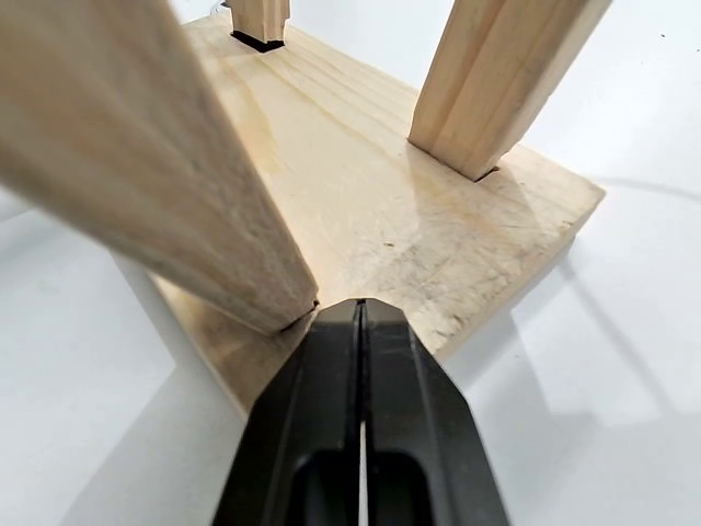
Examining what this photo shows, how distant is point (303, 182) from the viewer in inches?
5.27

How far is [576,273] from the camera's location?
0.131m

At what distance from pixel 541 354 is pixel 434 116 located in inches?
3.88

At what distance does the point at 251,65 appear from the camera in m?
0.194

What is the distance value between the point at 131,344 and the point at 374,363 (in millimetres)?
97

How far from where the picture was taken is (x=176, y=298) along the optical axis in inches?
4.13

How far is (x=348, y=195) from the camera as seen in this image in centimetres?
13.0

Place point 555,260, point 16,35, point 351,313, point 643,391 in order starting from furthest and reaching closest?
point 555,260, point 643,391, point 351,313, point 16,35

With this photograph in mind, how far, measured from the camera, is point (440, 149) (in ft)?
0.455

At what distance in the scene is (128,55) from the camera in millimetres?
40

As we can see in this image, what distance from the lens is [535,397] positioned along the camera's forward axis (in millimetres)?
105

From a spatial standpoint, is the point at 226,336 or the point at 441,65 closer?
the point at 226,336

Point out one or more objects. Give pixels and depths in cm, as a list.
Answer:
- seat board (383, 208): 12.6 cm

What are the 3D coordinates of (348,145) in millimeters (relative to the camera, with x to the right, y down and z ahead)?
(-4, -63, 148)

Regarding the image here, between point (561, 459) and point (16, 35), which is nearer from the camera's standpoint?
point (16, 35)

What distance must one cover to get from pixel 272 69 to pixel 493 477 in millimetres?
219

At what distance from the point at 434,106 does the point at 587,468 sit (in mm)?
132

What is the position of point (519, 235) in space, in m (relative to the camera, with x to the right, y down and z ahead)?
(0.058, -0.018, 0.118)
